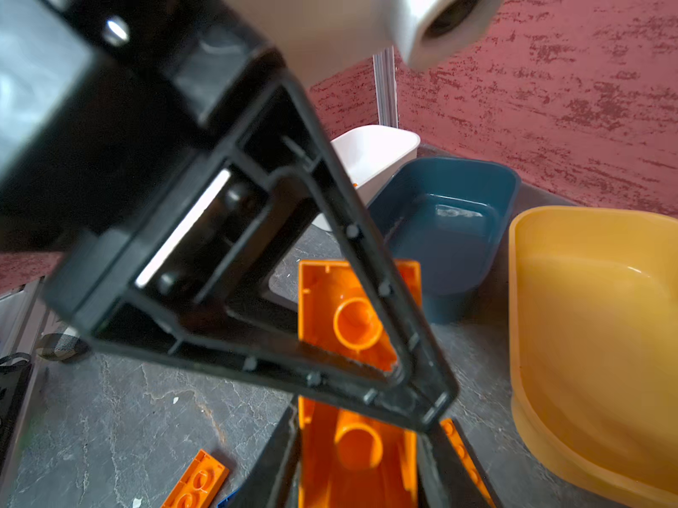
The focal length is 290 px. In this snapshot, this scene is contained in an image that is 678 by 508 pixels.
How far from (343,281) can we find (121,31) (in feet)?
0.212

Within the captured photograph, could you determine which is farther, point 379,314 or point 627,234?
point 627,234

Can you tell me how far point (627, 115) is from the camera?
12.71 inches

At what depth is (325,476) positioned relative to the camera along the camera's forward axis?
3.16 inches

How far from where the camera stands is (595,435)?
214 millimetres

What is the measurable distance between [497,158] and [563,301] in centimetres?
31.1

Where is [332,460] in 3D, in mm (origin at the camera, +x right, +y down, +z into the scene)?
(-2, 54, 82)

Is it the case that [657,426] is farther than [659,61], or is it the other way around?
[659,61]

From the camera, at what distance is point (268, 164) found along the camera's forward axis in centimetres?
5.9

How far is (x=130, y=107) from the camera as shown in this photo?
0.157ft

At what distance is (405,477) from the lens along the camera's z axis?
0.255ft

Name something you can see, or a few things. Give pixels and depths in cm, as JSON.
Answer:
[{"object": "oblong orange lego", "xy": [346, 479], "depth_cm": 8.0}, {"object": "teal tub", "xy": [446, 211], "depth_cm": 43.2}]

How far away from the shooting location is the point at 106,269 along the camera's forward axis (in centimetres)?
5.5

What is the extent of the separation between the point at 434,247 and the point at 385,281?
0.342m

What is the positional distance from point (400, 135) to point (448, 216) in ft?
0.632

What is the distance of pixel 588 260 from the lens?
31.4 centimetres

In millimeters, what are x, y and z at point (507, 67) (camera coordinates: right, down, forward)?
(260, -268, 419)

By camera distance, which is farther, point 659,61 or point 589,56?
point 589,56
